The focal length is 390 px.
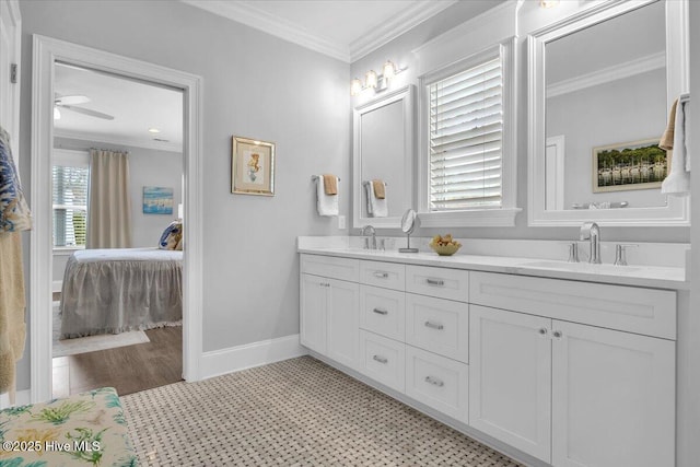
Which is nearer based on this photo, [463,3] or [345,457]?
[345,457]

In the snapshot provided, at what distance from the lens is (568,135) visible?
2.10 meters

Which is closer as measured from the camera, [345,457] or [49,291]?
[345,457]

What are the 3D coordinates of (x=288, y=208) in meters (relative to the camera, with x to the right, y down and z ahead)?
(-0.51, -0.21, 3.21)

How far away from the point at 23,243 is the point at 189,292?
96cm

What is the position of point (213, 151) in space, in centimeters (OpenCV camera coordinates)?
(-99, -60, 281)

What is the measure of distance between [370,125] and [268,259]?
1438mm

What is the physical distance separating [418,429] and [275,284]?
157 cm

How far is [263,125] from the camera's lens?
120 inches

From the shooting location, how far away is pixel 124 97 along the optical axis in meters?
4.71

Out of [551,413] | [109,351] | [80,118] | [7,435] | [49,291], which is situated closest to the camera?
[7,435]

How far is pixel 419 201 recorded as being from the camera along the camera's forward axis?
294 centimetres

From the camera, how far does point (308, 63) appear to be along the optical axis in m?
3.30

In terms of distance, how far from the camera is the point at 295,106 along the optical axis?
322cm

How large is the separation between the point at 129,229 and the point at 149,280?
10.7ft

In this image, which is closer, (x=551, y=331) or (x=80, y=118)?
(x=551, y=331)

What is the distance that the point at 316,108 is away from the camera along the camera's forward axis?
335cm

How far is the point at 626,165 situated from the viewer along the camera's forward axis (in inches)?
74.3

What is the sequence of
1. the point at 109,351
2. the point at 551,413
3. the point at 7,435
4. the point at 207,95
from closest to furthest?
1. the point at 7,435
2. the point at 551,413
3. the point at 207,95
4. the point at 109,351

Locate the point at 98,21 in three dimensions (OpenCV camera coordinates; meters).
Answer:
(-1.54, -1.30, 2.38)

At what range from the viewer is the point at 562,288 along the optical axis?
5.04ft

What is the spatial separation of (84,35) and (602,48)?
2.92 meters

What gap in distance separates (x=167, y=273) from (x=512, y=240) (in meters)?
3.67
